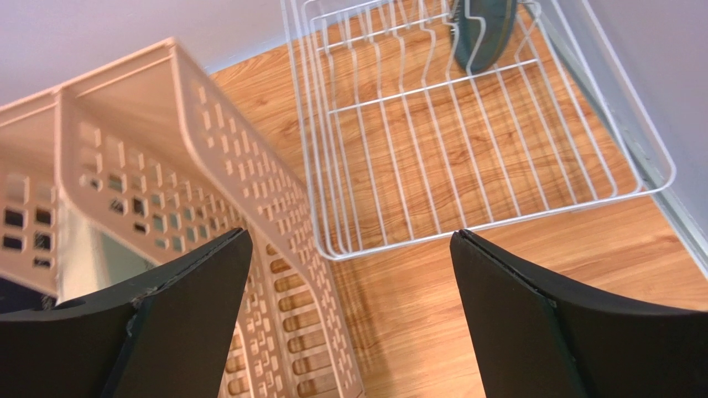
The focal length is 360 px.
Would the centre of the photo get closer to the dark plate @ (495, 40) if the dark plate @ (495, 40) were nudged slightly leftward?
(A) no (B) yes
B
If you cut the photo in half but wanted to keep the part of the dark plate @ (495, 40), which half would you keep, right or left?
(A) right (B) left
A
